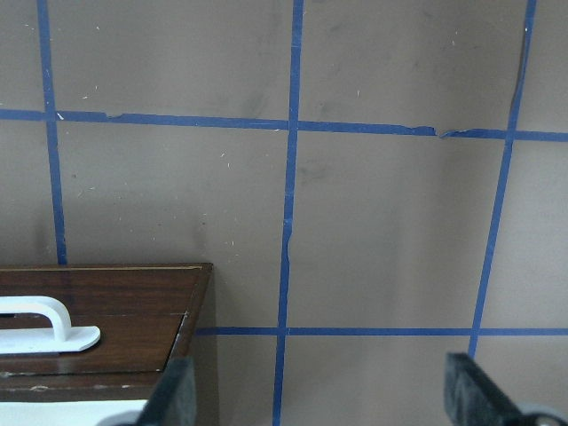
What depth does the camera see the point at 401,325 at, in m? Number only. 0.497
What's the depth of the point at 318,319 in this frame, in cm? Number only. 48.7
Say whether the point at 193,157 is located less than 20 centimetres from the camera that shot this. No.
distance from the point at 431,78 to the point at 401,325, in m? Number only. 0.284
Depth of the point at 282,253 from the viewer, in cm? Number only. 46.4
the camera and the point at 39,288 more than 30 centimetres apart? Yes.
